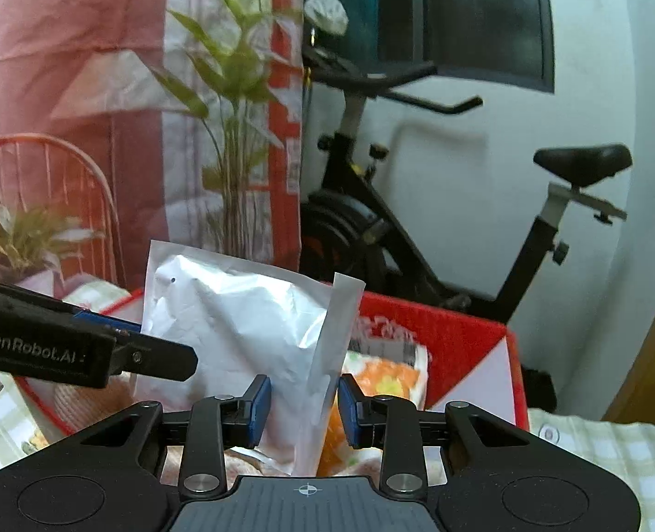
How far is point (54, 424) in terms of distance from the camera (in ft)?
0.399

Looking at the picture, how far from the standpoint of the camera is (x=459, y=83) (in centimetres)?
94.6

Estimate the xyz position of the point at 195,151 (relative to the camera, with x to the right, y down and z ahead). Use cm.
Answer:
(-27.3, -24.8, 66.2)

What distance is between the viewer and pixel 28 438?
21.5cm

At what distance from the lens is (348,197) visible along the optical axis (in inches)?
38.66

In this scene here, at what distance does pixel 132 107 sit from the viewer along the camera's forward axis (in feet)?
1.692

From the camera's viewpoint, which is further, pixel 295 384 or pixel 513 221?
pixel 513 221

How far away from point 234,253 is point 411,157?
0.683 metres

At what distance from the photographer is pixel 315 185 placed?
41.60 inches

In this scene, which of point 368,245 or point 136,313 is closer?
point 136,313

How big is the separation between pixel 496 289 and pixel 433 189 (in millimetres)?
386

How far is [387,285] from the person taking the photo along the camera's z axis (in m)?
0.992

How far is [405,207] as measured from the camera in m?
1.170

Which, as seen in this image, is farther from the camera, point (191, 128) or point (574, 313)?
point (574, 313)

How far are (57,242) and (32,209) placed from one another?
8.1 centimetres

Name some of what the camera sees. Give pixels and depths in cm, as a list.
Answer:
- red plant-print curtain (89, 117): 45.5 cm
- red box (459, 343): 26.4 cm

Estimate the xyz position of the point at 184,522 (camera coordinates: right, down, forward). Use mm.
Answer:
(-23, 41, 41)

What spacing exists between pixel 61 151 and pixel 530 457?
2.180 feet
